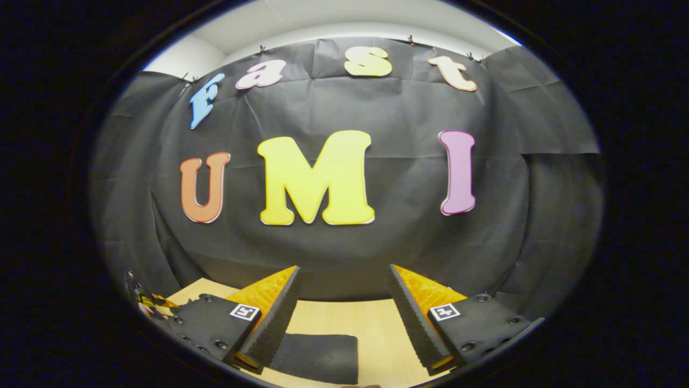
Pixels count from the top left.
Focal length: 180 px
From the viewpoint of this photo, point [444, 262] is 55.0 cm away.
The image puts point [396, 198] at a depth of 52.0 cm.
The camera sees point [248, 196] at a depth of 53.5 cm.
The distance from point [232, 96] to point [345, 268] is 95.2 cm.
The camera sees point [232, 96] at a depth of 53.3 cm.
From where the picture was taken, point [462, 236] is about 52.7 cm away.
